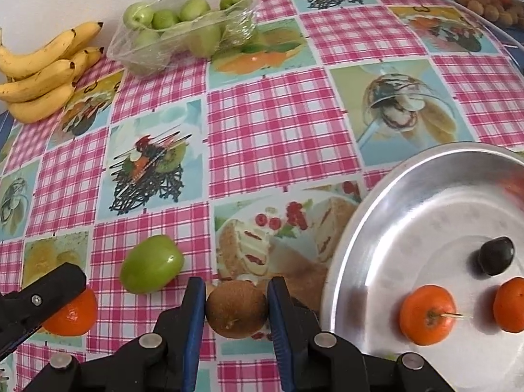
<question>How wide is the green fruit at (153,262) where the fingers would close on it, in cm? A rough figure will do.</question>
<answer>4 centimetres</answer>
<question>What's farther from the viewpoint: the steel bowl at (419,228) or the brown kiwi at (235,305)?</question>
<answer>the steel bowl</answer>
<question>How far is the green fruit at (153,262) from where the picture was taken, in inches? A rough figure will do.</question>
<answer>8 inches</answer>
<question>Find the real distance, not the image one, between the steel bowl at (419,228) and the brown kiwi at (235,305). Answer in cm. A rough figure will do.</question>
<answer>15 centimetres</answer>
